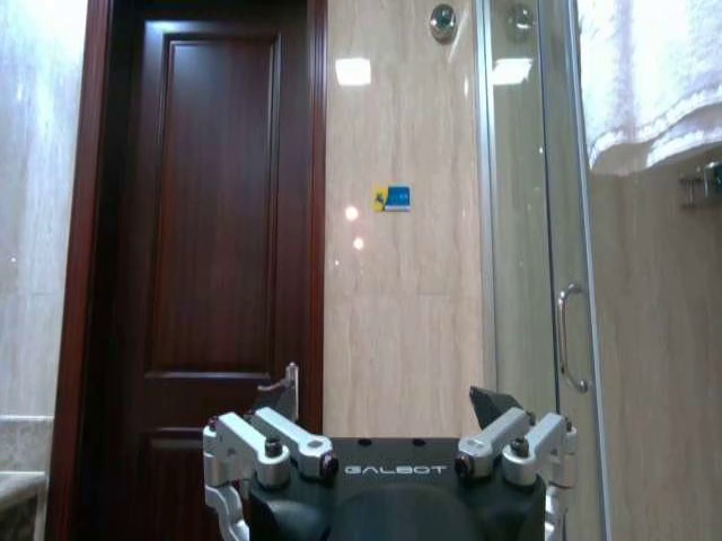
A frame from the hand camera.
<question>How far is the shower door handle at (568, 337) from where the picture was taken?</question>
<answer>72.0 cm.</answer>
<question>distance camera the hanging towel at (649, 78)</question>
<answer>Approximately 51.7 cm.</answer>
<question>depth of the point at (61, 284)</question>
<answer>Around 113.2 cm.</answer>
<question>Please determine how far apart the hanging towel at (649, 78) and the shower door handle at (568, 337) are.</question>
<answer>My estimate is 36.3 cm.</answer>
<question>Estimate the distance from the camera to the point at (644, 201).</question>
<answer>That's 118.0 cm.</answer>
